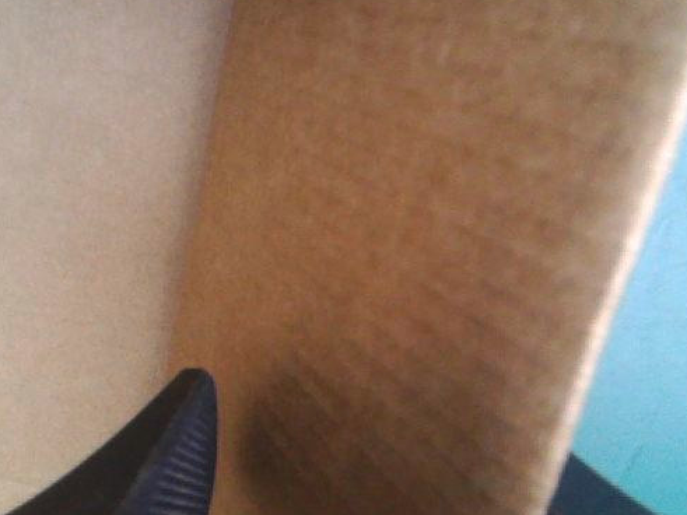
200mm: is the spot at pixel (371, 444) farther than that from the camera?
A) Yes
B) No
B
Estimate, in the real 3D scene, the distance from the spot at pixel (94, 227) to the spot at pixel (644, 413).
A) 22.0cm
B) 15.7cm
B
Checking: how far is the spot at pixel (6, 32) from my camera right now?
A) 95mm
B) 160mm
B
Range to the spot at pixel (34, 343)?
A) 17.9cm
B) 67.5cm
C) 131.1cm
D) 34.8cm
A
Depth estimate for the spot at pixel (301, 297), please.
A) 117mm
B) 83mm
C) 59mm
A
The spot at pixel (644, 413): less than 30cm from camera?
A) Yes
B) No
A
